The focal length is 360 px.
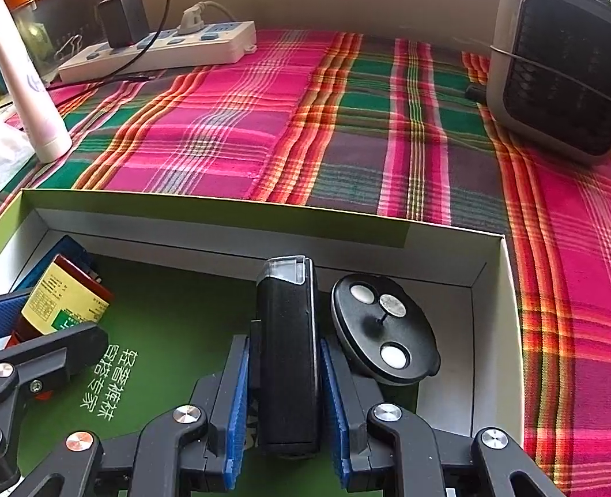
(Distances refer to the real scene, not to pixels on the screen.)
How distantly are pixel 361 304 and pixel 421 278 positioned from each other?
38 millimetres

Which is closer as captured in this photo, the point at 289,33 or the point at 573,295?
the point at 573,295

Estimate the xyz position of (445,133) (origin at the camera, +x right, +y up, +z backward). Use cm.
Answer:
(9.9, 8.0, -22.5)

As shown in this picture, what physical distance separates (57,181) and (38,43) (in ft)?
1.34

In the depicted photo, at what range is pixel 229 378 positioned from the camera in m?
0.09

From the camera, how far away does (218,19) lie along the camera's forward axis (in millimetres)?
367

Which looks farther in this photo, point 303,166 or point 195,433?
point 303,166

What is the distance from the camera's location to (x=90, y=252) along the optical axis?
0.17 meters

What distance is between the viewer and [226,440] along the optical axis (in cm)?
7.1

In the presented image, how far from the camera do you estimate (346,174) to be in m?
0.20

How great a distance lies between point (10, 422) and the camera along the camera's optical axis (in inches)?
2.51

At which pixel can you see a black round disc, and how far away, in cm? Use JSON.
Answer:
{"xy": [385, 331], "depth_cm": 11.4}

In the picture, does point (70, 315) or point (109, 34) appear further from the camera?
point (109, 34)

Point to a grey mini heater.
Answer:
(567, 66)

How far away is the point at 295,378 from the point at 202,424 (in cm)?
3.2

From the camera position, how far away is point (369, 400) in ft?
0.28

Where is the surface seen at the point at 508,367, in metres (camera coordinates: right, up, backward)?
(0.065, -0.037, -0.095)

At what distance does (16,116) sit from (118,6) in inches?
7.55

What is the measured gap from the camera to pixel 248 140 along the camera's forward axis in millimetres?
219

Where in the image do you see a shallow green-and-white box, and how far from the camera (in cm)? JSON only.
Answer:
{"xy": [492, 308], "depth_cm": 11.7}
